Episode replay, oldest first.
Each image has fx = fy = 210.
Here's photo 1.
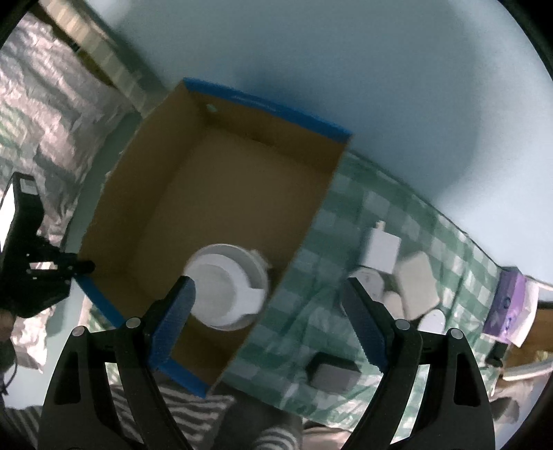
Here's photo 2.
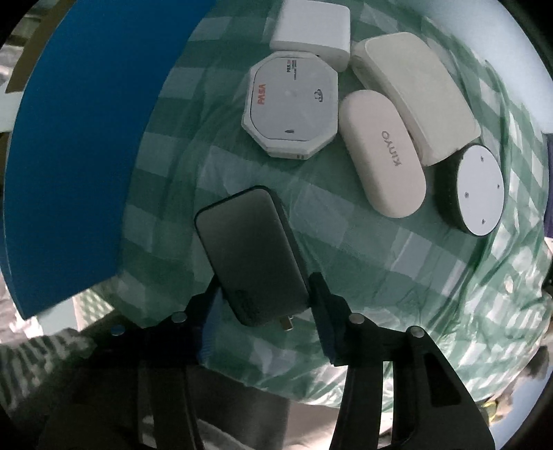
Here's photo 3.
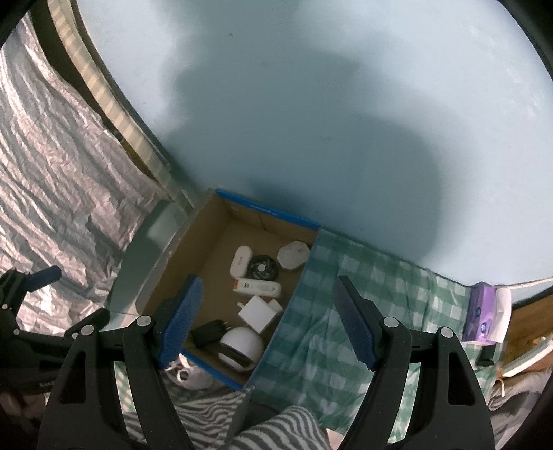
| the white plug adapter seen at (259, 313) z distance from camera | 0.32 m |
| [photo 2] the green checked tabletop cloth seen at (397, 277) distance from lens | 0.12 m |
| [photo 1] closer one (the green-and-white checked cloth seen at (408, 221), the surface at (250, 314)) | The surface at (250, 314) |
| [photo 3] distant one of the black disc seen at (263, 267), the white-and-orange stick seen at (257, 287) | The black disc |
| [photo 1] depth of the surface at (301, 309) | 0.26 m |
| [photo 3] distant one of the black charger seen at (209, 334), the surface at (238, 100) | The black charger seen at (209, 334) |
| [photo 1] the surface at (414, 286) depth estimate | 0.23 m |
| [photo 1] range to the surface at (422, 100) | 0.14 m |
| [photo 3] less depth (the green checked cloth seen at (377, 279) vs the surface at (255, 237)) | The green checked cloth seen at (377, 279) |
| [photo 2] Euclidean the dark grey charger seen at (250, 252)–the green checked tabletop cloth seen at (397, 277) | 0.10 m |
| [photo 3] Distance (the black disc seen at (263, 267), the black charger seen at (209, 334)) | 0.18 m |
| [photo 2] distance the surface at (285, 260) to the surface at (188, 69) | 0.16 m |
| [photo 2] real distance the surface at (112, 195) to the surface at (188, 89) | 0.10 m |
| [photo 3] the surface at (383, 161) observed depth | 0.25 m |
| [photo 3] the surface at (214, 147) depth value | 0.43 m |
